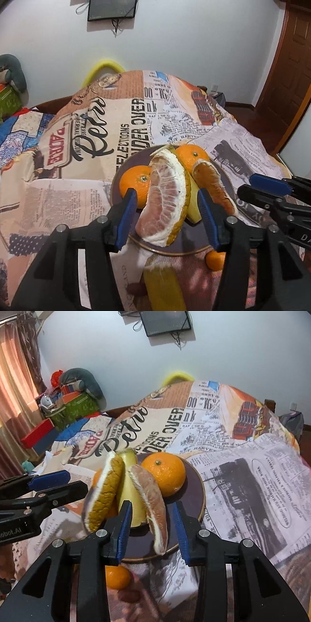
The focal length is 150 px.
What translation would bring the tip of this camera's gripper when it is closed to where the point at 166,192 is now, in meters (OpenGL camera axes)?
(0.001, -0.006, -0.028)

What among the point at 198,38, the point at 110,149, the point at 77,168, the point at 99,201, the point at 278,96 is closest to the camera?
the point at 99,201

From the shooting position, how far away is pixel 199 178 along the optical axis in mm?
184

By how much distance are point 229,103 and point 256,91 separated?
58.9cm

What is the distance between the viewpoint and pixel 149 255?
0.159 metres

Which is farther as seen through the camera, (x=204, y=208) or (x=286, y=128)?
(x=286, y=128)

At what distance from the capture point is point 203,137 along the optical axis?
13.66 inches

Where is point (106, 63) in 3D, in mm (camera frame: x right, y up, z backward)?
(-466, 819, -1088)

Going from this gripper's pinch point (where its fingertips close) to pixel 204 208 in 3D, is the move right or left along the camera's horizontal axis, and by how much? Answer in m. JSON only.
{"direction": "right", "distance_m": 0.022}

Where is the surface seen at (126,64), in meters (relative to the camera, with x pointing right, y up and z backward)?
(-0.290, 0.847, -1.177)

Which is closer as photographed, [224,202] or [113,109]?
[224,202]

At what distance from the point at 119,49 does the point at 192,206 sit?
139.3cm

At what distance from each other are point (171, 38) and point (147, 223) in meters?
1.500

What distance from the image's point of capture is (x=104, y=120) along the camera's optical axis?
1.310 feet

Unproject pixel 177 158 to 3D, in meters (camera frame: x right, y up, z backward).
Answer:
(0.025, -0.003, -0.169)

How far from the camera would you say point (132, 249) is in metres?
0.162

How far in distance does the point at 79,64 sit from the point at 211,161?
139.6 cm

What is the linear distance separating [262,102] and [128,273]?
2456mm

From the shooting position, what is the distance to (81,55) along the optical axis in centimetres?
96.7

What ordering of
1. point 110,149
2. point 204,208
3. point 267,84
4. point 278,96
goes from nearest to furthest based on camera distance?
point 204,208
point 110,149
point 278,96
point 267,84

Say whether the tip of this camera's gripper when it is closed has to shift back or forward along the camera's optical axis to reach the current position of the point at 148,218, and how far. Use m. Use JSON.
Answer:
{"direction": "forward", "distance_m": 0.031}

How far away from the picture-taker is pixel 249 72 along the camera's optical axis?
4.890 feet

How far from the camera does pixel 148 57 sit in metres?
1.175

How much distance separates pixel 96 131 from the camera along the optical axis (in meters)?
0.358

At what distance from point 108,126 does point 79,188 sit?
0.705ft

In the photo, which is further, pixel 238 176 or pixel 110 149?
pixel 110 149

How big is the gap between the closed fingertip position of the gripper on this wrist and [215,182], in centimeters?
7.5
